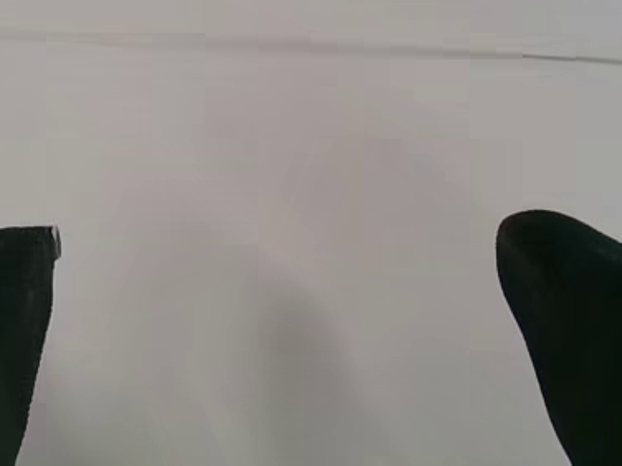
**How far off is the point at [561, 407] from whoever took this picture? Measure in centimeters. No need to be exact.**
Roughly 9 cm from the viewpoint.

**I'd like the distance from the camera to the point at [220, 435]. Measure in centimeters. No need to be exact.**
The camera is 14 cm from the point at [220, 435].

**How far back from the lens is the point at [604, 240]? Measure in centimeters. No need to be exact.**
Approximately 8 cm.

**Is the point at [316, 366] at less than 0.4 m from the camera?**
Yes.

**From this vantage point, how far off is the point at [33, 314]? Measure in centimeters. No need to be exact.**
Its depth is about 9 cm.

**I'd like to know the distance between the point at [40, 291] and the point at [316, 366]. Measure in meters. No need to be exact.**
The distance is about 0.08 m.

